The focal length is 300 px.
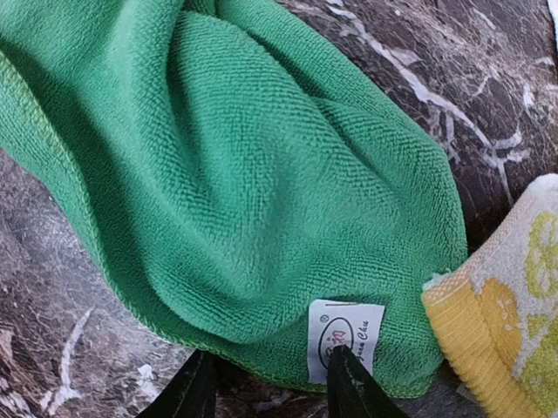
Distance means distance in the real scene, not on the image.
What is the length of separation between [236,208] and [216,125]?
0.024 metres

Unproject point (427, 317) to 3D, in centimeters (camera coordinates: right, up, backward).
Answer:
(5.6, -3.9, -9.2)

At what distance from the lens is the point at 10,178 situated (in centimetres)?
9.7

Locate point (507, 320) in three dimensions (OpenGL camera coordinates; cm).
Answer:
(9.3, -4.4, -8.6)

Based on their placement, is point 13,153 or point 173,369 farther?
point 173,369

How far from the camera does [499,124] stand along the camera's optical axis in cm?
10.3

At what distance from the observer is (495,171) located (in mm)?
102

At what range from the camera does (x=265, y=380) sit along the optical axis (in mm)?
95

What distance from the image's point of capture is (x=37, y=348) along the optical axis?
94mm

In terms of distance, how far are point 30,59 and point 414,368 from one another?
0.176 m

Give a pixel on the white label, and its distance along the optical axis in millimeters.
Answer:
[344,340], 92 millimeters

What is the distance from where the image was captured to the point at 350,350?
85 millimetres

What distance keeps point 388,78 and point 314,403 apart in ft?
0.419

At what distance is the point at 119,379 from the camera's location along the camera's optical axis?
0.309ft

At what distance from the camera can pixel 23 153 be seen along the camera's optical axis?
7.4 cm
